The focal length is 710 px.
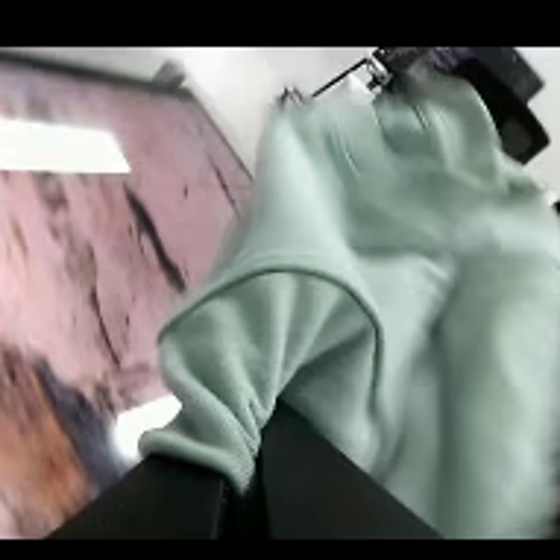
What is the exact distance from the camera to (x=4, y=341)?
0.660 m

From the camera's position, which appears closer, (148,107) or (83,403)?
(83,403)

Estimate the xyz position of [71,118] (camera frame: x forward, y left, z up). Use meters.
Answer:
(0.984, 0.292, 0.227)

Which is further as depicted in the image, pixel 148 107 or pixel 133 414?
pixel 148 107

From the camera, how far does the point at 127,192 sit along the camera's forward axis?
97.3 centimetres

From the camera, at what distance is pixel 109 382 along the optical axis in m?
0.730

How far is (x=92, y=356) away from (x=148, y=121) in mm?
530

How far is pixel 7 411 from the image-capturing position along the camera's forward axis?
0.624 meters

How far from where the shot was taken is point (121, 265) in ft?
2.843

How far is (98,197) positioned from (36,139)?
0.344 feet

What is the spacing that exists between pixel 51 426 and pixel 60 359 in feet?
0.255

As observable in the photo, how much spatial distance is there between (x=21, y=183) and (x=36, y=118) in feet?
0.467

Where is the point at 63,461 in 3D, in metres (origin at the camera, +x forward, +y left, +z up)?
(0.629, 0.198, -0.166)

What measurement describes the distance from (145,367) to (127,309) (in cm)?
7.9

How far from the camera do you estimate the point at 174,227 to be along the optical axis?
1014mm

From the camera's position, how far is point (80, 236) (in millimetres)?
838

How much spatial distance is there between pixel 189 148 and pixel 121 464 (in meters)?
0.652

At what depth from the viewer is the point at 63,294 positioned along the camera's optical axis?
755 mm

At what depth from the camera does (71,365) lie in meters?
0.703

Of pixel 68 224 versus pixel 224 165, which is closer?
pixel 68 224

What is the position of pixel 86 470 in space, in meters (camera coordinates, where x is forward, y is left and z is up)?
(0.645, 0.181, -0.178)
